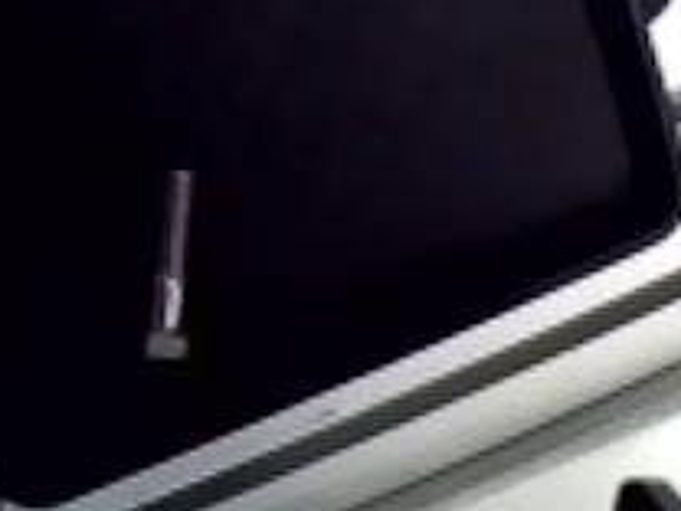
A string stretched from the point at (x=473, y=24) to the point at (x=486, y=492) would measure 132 millimeters.
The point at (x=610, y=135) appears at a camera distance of 328 millimeters.
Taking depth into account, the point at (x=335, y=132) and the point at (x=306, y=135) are 7 millimeters apart.
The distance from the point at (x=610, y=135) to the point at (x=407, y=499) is 118 millimeters.
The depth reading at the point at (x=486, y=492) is 354 millimeters.
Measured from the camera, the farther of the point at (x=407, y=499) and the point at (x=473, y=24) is the point at (x=407, y=499).
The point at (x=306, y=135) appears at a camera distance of 309 millimeters.
